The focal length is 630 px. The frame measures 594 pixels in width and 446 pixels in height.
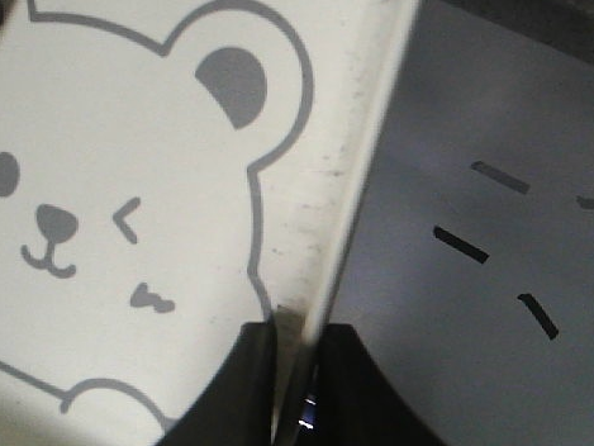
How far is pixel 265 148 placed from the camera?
135 millimetres

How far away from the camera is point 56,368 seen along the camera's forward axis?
0.151m

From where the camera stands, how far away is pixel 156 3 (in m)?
0.140

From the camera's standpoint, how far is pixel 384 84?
111 mm

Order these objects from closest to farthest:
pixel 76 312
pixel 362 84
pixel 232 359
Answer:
pixel 232 359
pixel 362 84
pixel 76 312

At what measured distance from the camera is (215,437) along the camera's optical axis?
0.255 feet

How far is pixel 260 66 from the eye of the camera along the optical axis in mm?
135

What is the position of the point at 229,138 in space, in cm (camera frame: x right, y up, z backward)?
(-1.5, 1.8, -13.7)

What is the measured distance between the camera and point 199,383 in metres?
0.141

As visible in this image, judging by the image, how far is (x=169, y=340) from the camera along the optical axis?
0.142 m

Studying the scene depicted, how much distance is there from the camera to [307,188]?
0.133 metres

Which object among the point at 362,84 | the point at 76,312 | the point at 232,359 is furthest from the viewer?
the point at 76,312

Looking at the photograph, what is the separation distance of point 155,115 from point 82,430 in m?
0.075

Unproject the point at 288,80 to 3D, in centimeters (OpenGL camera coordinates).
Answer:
(-0.2, 3.1, -13.4)

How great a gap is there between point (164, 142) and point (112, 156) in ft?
0.045

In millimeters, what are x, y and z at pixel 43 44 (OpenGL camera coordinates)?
(-60, 42, -149)

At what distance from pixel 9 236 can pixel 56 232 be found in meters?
0.014

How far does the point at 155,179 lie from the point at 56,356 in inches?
1.96

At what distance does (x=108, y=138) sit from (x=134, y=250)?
0.087 ft

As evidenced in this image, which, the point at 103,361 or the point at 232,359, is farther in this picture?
the point at 103,361

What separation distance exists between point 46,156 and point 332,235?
0.074 metres

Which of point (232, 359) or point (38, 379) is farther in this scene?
point (38, 379)
